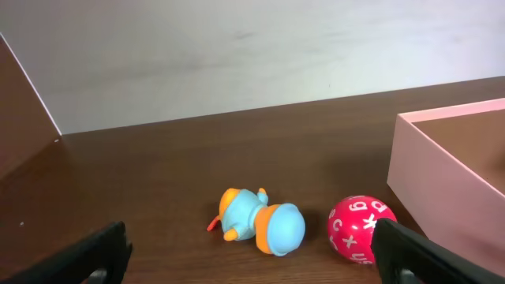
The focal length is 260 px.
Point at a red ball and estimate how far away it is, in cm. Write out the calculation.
Position in the image: (355, 214)
Edge pixels: (342, 254), (373, 198)
Size in pixels = √((373 − 342)² + (254 − 198)²) = 64 px
Actual size ≈ 6.1 cm
Distance from the camera = focal length × actual size ÷ size in pixels = 260 × 6.1 ÷ 64 = 24.8 cm
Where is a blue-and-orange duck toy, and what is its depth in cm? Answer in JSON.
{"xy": [274, 222], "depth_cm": 25.4}
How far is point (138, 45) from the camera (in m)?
0.559
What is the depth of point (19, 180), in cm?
50.2
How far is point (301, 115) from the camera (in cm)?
55.0
